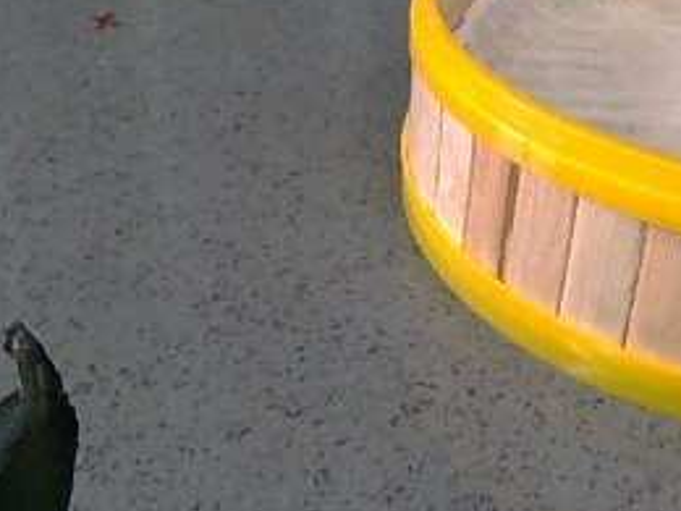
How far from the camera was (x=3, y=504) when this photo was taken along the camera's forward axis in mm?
86

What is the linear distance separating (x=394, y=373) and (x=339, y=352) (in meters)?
0.016

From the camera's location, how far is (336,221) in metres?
0.321

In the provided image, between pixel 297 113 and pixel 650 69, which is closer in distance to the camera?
pixel 650 69

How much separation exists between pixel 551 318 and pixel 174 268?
0.108 m

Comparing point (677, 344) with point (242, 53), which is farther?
point (242, 53)

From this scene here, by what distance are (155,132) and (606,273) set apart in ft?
0.594

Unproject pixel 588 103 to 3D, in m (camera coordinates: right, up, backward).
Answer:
(0.078, 0.048, -0.324)

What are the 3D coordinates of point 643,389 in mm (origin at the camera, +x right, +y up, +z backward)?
(73, -32, -251)

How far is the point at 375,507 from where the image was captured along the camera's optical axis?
22.9 cm

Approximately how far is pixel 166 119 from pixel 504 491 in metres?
0.197

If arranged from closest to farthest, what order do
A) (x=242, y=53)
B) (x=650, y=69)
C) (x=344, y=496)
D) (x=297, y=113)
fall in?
(x=344, y=496) → (x=650, y=69) → (x=297, y=113) → (x=242, y=53)

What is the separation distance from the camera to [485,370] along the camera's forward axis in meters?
0.265

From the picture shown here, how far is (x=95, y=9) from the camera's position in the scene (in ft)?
1.486

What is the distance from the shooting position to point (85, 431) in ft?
0.812

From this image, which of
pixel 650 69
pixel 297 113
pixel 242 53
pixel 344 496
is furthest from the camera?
pixel 242 53

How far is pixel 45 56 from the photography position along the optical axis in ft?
1.354

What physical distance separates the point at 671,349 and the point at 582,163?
0.163ft

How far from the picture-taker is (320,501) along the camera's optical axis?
230 millimetres

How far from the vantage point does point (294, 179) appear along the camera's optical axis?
13.37 inches

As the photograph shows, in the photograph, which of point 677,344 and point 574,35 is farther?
point 574,35

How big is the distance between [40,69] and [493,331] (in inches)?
8.65

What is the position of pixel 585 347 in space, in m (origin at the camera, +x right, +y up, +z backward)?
(0.060, -0.022, -0.255)
